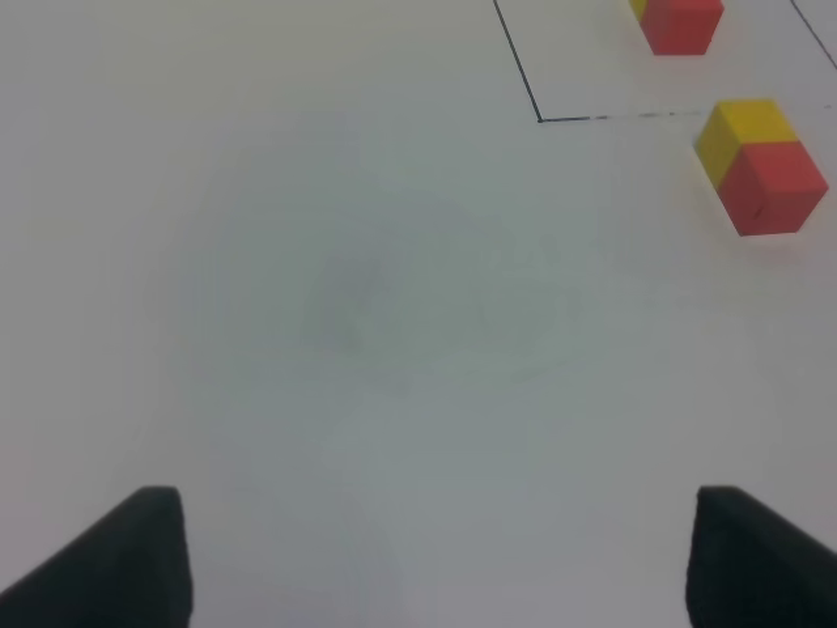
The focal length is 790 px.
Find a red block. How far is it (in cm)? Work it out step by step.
Pixel: (774, 186)
Edges: (771, 144), (775, 233)
Span in pixels = √((775 − 771)² + (233 − 144)²) = 89 px
Actual span ≈ 5.3 cm
Depth = focal length × actual span / span in pixels = 790 × 5.3 / 89 = 47.0 cm
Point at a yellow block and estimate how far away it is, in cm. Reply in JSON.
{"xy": [739, 123], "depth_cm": 49.0}
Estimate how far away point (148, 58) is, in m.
0.547
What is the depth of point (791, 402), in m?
0.414
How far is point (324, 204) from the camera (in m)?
0.476
